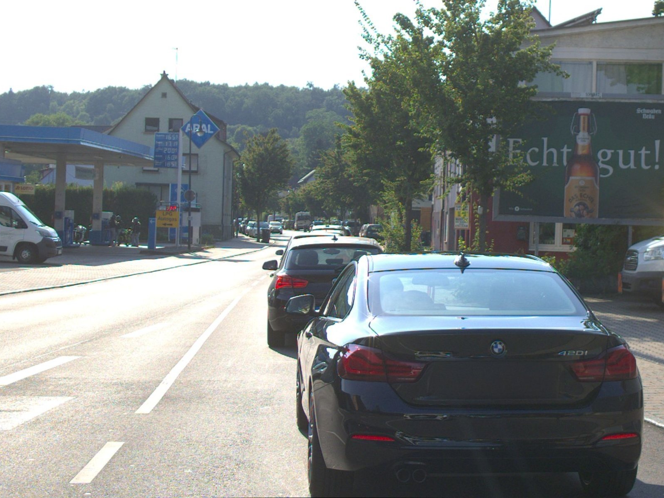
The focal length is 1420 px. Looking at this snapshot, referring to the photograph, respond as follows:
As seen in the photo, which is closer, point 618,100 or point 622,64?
point 618,100

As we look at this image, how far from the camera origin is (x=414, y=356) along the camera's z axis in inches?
271

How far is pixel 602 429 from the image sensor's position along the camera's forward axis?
689cm

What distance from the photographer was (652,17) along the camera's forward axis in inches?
1436

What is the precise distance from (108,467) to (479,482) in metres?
3.28

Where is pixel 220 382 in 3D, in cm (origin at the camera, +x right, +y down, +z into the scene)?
(-113, 134, 1442)

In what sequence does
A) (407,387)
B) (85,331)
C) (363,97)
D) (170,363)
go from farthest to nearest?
(363,97) > (85,331) > (170,363) > (407,387)

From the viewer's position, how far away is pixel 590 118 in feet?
102

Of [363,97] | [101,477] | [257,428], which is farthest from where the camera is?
[363,97]

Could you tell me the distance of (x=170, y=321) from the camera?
2299 centimetres

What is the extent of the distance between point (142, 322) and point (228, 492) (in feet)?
49.3

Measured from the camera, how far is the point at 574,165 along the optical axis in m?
31.0

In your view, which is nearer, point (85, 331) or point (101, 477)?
point (101, 477)

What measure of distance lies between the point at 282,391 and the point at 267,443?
3290mm

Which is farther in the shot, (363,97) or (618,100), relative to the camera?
(363,97)

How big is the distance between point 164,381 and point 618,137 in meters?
18.8

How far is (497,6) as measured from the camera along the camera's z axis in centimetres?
2811

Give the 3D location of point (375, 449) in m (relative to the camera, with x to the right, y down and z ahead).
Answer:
(0.21, 0.96, 6.88)

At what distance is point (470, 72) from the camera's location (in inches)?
1108

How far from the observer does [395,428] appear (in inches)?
269

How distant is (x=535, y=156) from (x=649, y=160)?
8.04 feet

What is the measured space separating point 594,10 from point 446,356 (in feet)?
112

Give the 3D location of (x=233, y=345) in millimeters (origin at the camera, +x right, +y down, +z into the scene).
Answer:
(-1290, 1255, 18664)
